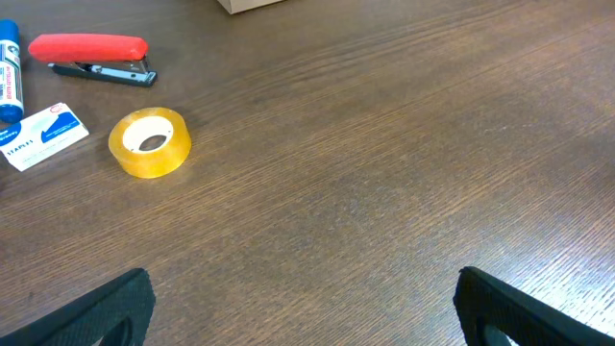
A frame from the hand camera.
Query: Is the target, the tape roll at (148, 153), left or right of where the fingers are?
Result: From what I can see, left.
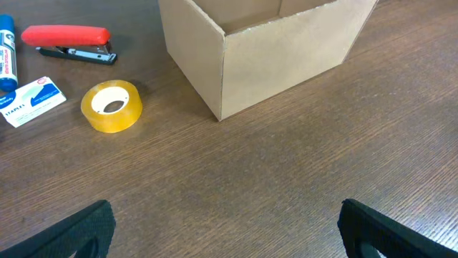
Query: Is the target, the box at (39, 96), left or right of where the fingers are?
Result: From what I can see, left.
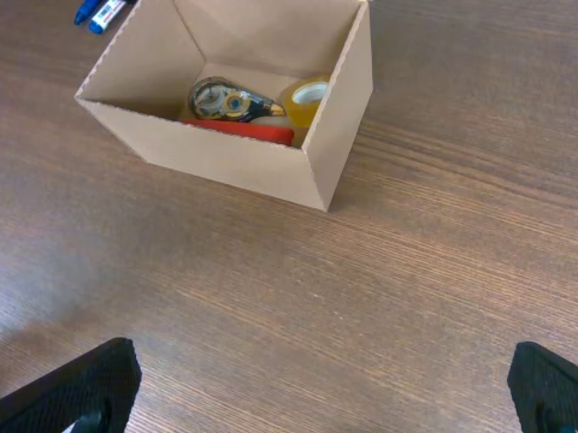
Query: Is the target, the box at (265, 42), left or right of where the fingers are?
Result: From what I can see, left.
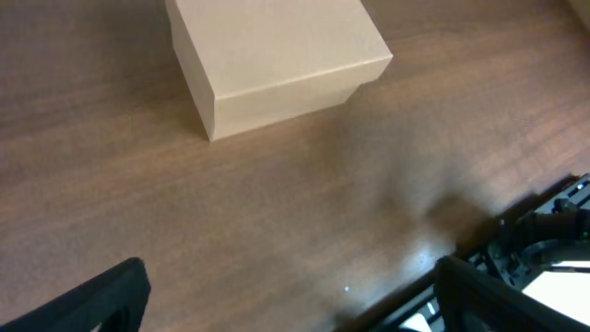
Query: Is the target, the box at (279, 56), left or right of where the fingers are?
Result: From what I can see, left.
